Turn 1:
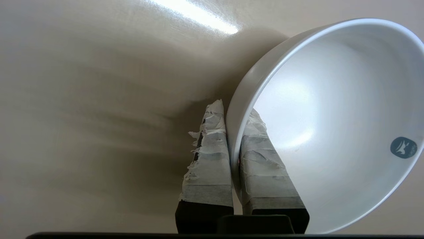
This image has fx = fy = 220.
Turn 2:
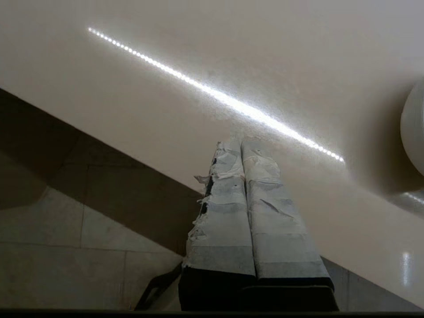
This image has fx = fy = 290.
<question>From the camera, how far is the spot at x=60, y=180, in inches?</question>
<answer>46</answer>
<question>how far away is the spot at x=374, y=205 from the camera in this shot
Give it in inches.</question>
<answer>10</answer>
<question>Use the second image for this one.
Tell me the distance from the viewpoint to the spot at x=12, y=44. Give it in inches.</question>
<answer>10</answer>
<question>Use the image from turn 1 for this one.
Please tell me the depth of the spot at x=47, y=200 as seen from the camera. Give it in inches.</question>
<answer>6</answer>
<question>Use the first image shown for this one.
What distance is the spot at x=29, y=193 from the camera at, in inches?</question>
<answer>6</answer>
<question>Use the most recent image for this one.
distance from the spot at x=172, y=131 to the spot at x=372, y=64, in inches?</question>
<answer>7</answer>
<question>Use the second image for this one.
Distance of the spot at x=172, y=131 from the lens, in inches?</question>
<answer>10</answer>
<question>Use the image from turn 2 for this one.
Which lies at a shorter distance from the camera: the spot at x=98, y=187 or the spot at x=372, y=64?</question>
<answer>spot at x=372, y=64</answer>
